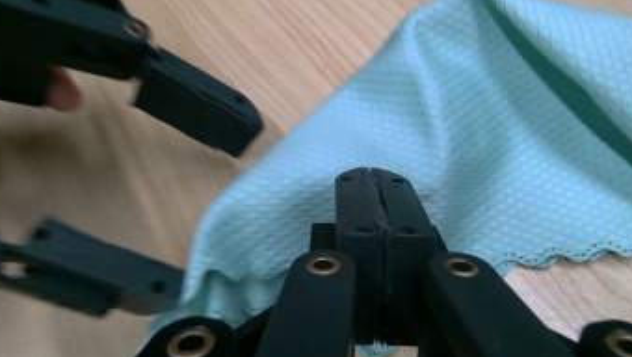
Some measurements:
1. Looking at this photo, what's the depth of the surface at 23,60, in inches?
The surface at 23,60 sits about 4.9 in away.
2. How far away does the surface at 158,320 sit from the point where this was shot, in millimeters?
It's 122 mm away.
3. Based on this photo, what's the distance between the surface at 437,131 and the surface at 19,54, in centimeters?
The distance is about 12.1 cm.
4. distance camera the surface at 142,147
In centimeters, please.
I'd estimate 16.6 cm.
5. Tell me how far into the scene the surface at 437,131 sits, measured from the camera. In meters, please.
Looks like 0.123 m.
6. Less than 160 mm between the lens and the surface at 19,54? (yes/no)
yes
